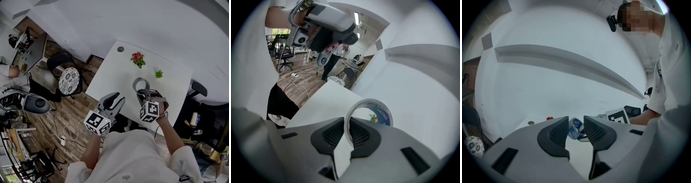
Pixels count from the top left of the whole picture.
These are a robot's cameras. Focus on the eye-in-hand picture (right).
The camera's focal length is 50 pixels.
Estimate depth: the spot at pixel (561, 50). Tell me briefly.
Maybe 40 cm.
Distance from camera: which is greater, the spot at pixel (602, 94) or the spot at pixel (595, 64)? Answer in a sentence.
It's the spot at pixel (602, 94).
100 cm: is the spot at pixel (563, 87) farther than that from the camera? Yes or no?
No.
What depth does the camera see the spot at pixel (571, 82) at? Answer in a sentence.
The spot at pixel (571, 82) sits about 58 cm away.
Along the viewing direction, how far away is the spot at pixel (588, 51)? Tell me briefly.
46 cm or so.
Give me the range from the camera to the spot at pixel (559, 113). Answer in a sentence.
It's about 56 cm away.
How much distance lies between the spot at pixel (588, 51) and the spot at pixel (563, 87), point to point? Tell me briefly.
Just about 45 cm.
